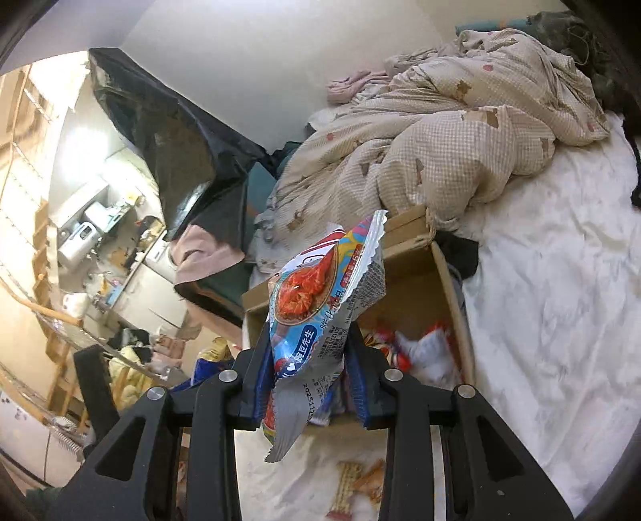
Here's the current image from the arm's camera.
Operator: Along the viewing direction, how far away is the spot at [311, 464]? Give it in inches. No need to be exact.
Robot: Estimated at 11 inches.
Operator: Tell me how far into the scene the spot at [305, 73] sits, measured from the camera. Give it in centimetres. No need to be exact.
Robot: It's roughly 118 centimetres from the lens.
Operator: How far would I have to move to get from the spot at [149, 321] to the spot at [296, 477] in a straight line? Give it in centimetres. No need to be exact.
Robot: Somewhere around 250 centimetres.
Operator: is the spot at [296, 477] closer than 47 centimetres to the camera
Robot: Yes
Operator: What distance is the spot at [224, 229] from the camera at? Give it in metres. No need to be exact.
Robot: 0.69 metres from the camera.
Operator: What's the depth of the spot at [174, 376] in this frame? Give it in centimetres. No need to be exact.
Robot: Around 144 centimetres.
